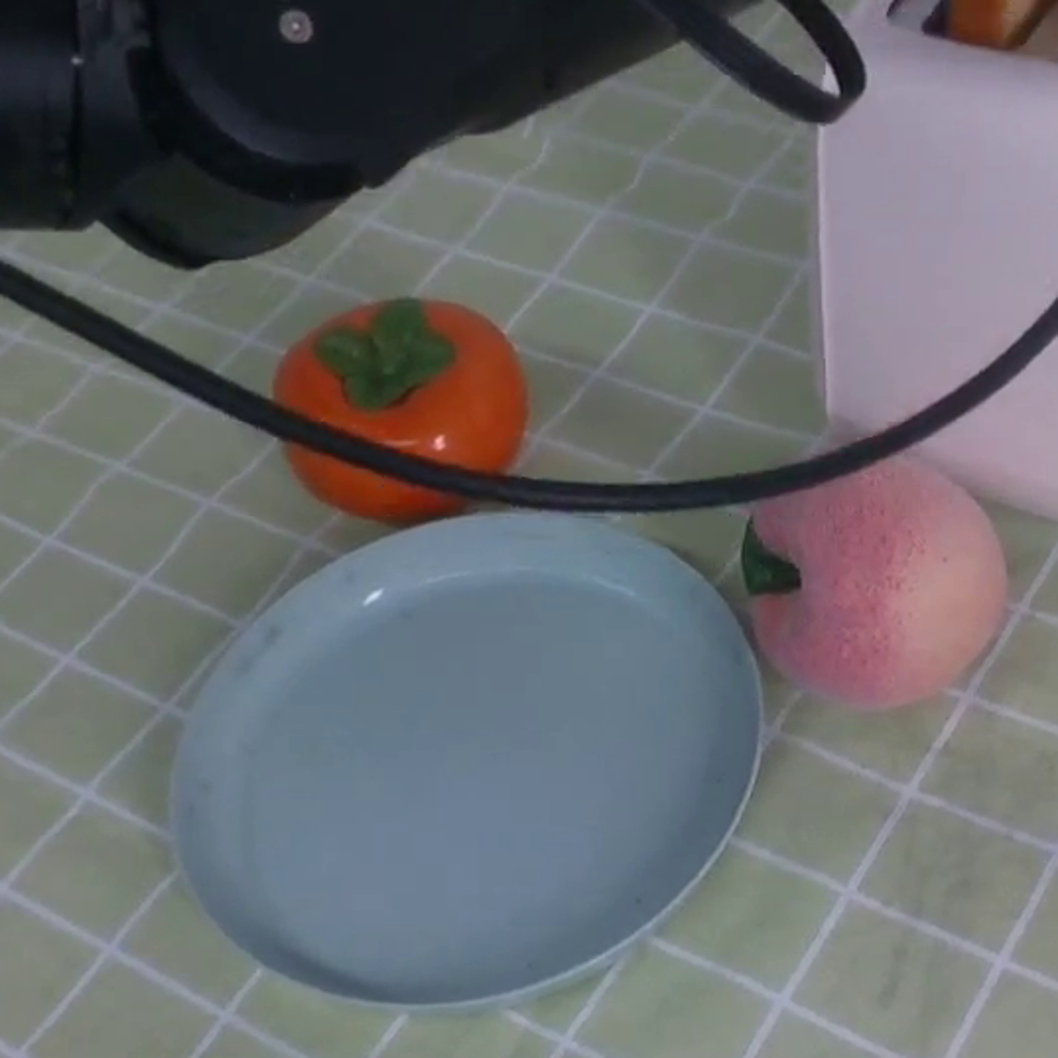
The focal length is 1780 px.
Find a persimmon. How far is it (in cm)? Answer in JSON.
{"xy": [408, 373], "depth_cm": 60.7}
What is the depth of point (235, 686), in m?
0.590
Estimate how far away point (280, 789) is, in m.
0.572
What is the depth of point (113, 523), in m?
0.677
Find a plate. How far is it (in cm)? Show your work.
Position in the image: (469, 751)
Edges: (176, 761), (757, 761)
Size in the image = 757 - 176 = 581 px
Real size ≈ 18.6 cm
Depth = focal length × real size / size in the image = 1780 × 18.6 / 581 = 57.0 cm
